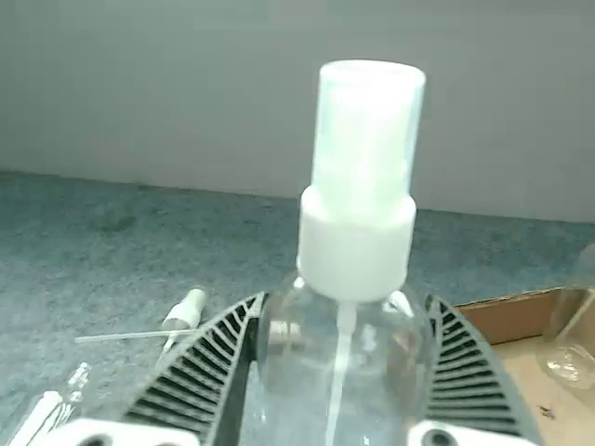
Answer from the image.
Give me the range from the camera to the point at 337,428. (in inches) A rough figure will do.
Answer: 4 in.
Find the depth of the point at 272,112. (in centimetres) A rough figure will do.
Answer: 44 cm.
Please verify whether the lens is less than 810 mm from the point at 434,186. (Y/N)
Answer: Y.
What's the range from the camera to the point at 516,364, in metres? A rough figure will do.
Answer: 0.29 m.
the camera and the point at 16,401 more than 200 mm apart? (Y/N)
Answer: Y.
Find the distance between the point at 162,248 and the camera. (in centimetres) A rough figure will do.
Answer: 40 cm.
